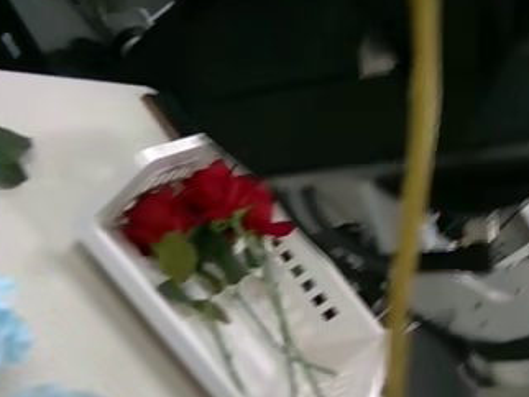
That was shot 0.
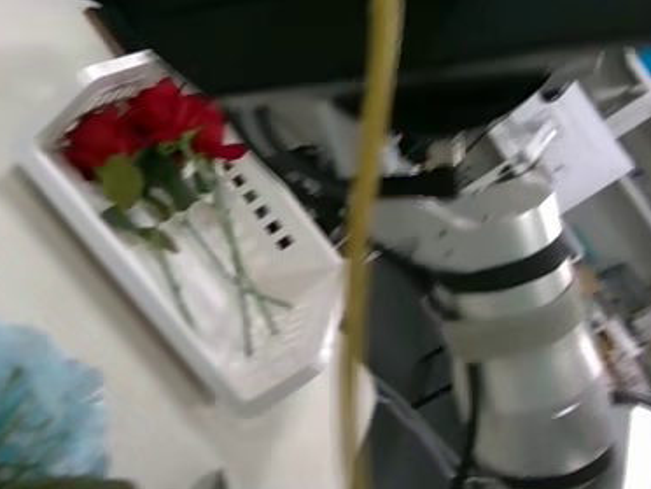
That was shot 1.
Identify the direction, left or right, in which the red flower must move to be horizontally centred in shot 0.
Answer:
Right.
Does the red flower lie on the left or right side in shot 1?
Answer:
Left.
